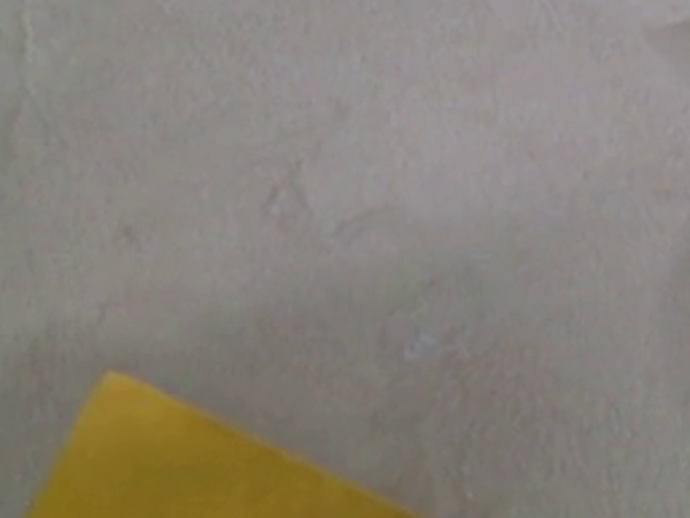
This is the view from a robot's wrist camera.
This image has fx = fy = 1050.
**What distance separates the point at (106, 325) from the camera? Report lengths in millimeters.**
about 184 mm

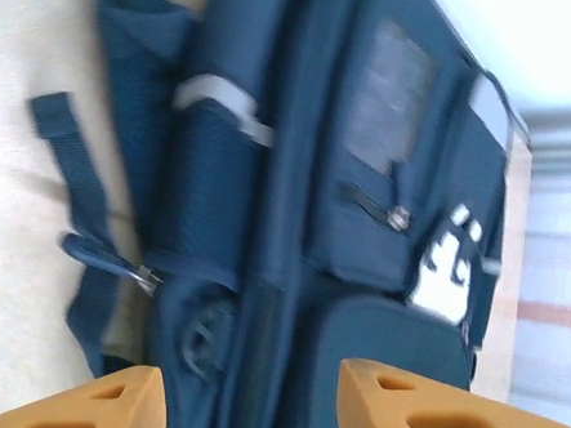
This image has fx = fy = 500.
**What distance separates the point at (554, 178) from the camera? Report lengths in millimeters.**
about 815 mm

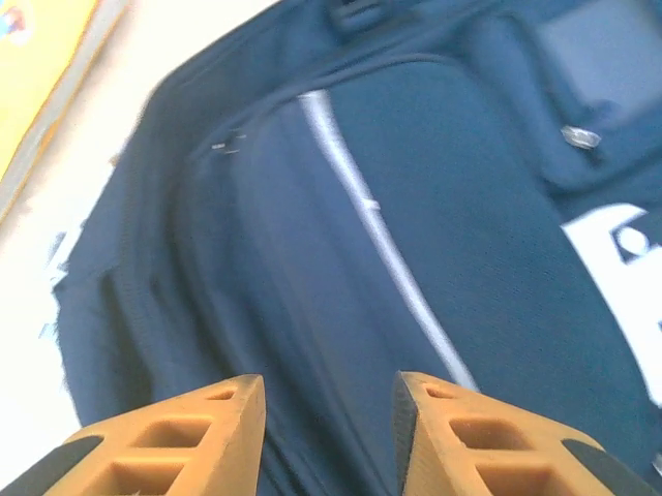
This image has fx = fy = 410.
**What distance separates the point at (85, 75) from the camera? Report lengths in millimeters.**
about 238 mm

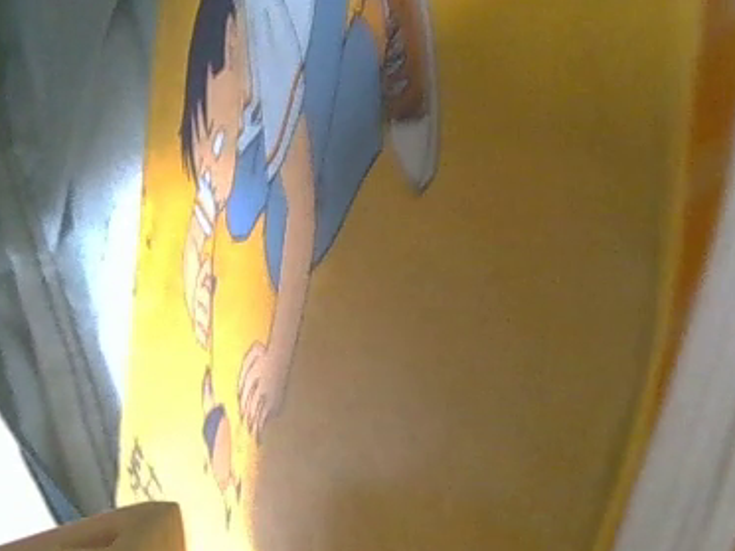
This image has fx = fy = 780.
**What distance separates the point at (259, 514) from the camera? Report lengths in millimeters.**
about 113 mm

